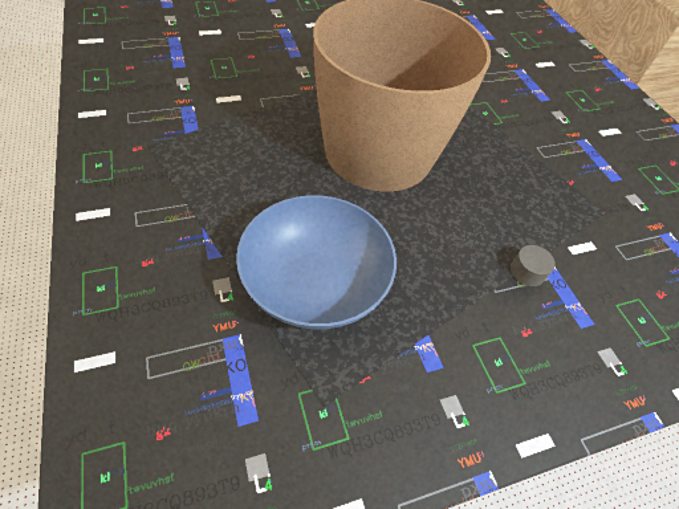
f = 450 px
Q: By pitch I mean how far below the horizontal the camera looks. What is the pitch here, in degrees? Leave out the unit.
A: 54
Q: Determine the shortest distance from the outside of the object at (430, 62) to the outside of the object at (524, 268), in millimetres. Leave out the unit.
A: 165
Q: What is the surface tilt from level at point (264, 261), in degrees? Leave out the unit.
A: 37
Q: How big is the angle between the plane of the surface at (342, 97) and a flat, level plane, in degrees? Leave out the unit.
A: 84
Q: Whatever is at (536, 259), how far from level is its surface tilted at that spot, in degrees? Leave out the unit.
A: 0
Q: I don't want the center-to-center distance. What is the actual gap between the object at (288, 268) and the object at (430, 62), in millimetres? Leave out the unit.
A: 69
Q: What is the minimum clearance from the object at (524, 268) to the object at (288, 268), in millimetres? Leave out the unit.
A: 165
